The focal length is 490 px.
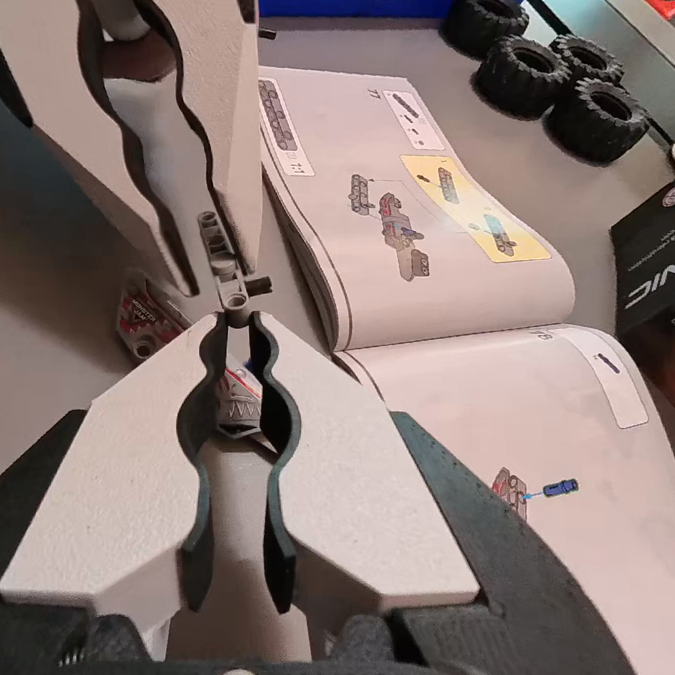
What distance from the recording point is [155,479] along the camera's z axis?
0.243 ft

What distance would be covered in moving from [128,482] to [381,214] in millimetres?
205

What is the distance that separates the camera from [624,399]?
23.2 centimetres

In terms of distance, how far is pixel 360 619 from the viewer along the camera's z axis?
6.0 centimetres

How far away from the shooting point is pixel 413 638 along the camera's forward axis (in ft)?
0.199

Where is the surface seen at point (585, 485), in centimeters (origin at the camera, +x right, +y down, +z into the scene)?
(9.1, 5.8, 21.2)

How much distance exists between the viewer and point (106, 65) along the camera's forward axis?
177mm

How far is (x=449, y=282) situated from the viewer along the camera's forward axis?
23.1cm

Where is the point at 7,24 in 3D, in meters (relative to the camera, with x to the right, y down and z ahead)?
(-0.090, -0.084, 0.120)

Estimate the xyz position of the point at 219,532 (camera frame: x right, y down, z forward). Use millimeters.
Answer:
(-40, 63, 151)

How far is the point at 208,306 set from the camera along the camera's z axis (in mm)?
196

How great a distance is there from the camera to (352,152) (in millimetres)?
285

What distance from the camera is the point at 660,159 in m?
0.407
